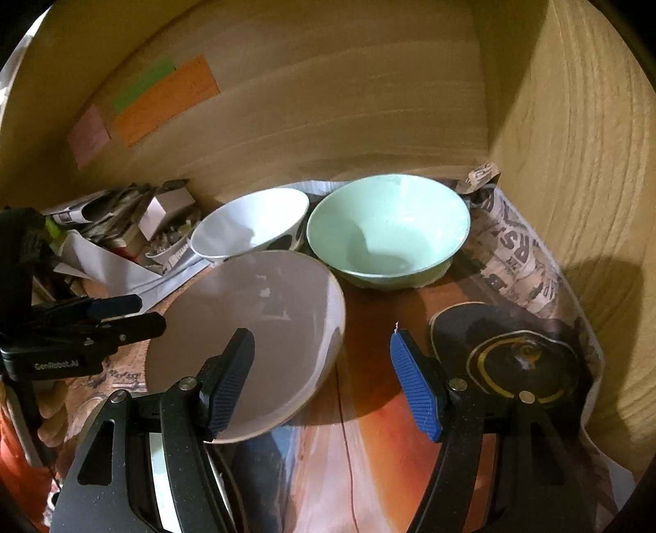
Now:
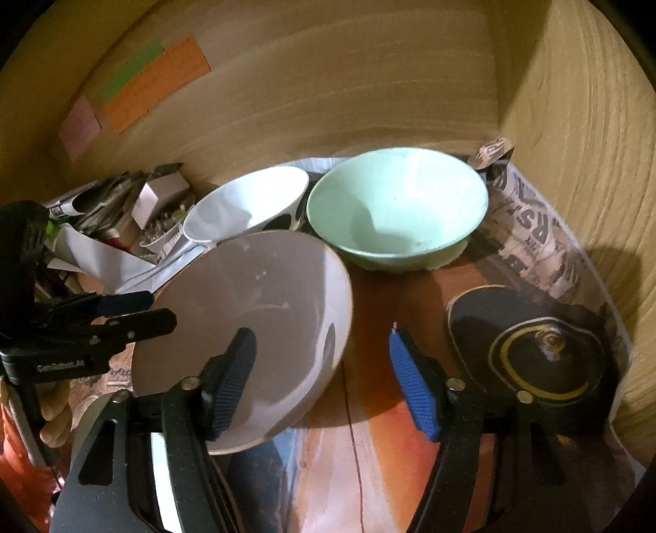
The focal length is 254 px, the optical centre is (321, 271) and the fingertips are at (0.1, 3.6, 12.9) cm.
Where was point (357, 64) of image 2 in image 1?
[357, 93]
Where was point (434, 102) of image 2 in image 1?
[427, 130]
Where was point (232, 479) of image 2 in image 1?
[235, 472]
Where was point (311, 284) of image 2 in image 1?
[310, 299]
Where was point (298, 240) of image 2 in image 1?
[298, 259]
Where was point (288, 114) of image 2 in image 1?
[291, 138]
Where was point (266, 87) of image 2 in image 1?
[272, 111]
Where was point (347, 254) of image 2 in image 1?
[341, 273]
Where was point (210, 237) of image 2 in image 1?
[216, 252]
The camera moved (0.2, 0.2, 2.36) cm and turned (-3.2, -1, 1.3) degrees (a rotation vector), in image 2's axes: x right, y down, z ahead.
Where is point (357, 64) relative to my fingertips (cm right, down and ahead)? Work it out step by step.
Match in image 1: (357, 93)
Lens distortion: too large to triangulate
Depth by eye ≈ 19.5 cm
Right of the camera ≈ 3.7 cm
Down from the camera ≈ -21.5 cm
Offset = (right, down, depth) − fingertips = (3.7, -21.5, 19.5) − (0.1, 3.6, 12.9) = (3.6, -25.1, 6.6) cm
Between the fingers? no
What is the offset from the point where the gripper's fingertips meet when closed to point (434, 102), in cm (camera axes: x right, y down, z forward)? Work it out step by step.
Match in image 1: (427, 130)
Lens distortion: too large to triangulate
Depth by eye ≈ 21.1 cm
Right of the camera ≈ 12.4 cm
Down from the camera ≈ -18.6 cm
Offset = (right, down, depth) − fingertips = (12.4, -18.6, 21.1) − (0.1, 3.6, 12.9) = (12.3, -22.2, 8.2) cm
Between the fingers? no
